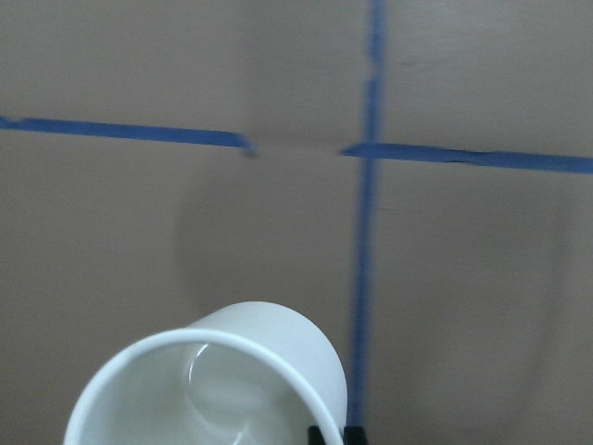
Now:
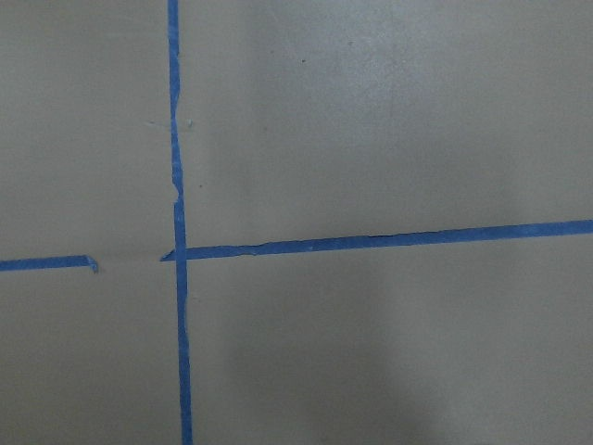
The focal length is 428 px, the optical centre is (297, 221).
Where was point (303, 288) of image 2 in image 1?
[538, 218]
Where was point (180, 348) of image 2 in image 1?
[352, 270]
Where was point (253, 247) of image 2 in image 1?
[475, 155]
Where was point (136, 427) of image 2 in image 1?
hidden
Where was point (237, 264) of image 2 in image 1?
[449, 174]
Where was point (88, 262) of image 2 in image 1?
[240, 143]
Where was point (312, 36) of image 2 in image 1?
out of view
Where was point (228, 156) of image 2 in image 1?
[459, 27]
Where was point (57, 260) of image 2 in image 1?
[198, 135]
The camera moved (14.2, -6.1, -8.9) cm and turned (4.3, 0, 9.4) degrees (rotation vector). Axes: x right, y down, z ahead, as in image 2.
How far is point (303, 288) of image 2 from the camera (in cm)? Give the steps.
In image 1: (538, 218)
Lens distortion: small
With the camera's turn undone = (538, 218) rotated by (-4.3, 0, -9.4) degrees = (537, 211)
Disparity in x = 537 - 303 = 234 px
Pixels from centre = 537 - 297 = 240 px
Depth = (focal length * move right - pixels from centre * move ahead) / disparity = (428 * 14.2 - 240 * (-8.9)) / 234 = (6077.6 - (-2136)) / 234 = 8213.6 / 234 = 35.1 cm
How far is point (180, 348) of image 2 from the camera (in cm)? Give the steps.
In image 1: (352, 270)
Lens distortion: small
With the camera's turn undone = (352, 270) rotated by (-4.3, 0, -9.4) degrees = (363, 293)
Disparity in x = 363 - 180 = 183 px
Pixels from centre = 363 - 297 = 66 px
Depth = (focal length * move right - pixels from centre * move ahead) / disparity = (428 * 14.2 - 66 * (-8.9)) / 183 = (6077.6 - (-587.4)) / 183 = 6665 / 183 = 36.4 cm
